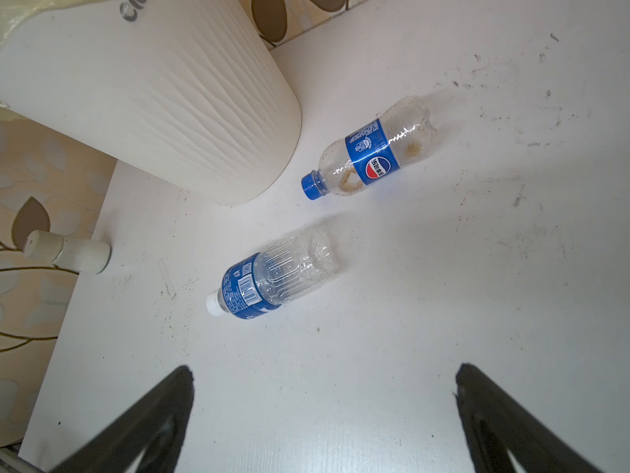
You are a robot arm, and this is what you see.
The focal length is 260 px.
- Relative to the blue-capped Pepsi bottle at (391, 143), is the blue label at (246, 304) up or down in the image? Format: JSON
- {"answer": "down"}
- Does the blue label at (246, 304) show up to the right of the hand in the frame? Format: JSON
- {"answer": false}
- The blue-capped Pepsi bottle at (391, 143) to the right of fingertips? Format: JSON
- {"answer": true}
